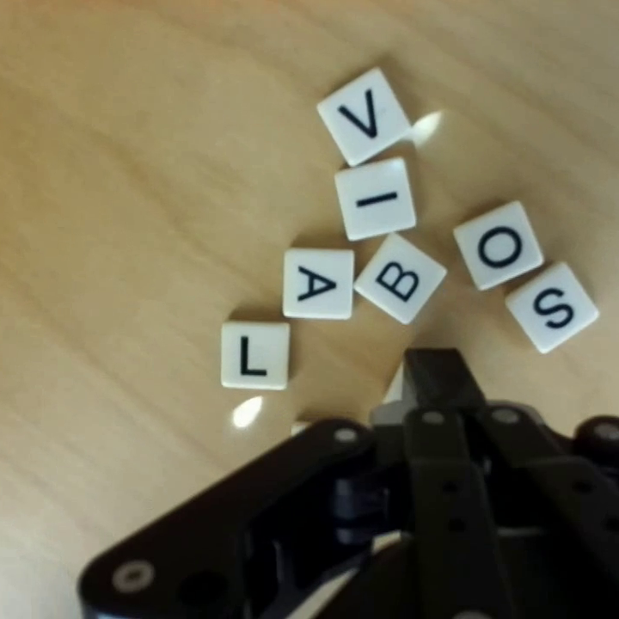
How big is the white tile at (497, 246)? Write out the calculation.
Physical size ≈ 1.9 cm
Endpoints: (464, 260), (533, 231)
Apparent size = sqrt((533 - 464)^2 + (260 - 231)^2) = 75 px
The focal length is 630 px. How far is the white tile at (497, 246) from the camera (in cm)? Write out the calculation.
Depth = focal length * physical size / apparent size = 630 * 1.9 / 75 = 16.0 cm
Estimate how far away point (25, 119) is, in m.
0.168
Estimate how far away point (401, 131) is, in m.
0.162
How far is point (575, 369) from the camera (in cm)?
17.7
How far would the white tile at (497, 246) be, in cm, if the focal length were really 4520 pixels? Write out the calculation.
Depth = focal length * physical size / apparent size = 4520 * 1.9 / 75 = 114.5 cm
